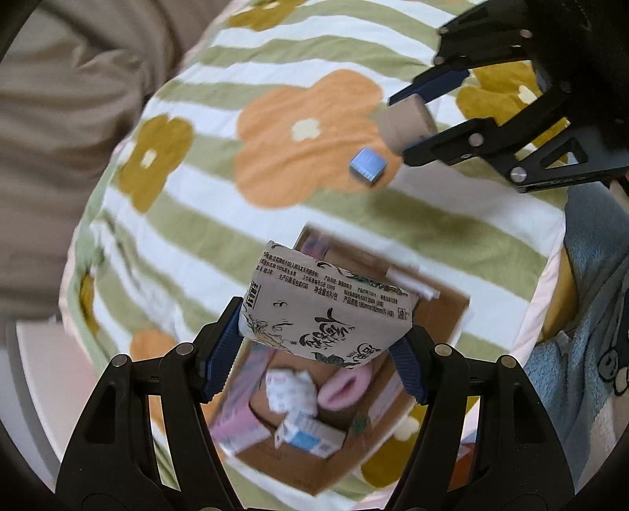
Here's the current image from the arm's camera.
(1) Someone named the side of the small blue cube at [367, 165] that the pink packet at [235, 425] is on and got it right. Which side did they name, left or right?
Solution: Left
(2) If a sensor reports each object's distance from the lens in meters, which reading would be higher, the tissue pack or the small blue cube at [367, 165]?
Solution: The small blue cube
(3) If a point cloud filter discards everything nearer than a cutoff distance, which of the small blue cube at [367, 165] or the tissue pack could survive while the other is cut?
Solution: The small blue cube
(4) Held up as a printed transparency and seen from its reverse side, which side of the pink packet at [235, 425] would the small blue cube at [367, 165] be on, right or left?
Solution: Left
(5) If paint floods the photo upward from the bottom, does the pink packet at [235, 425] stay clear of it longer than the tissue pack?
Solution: No
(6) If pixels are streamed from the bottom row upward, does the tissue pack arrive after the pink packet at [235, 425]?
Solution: Yes
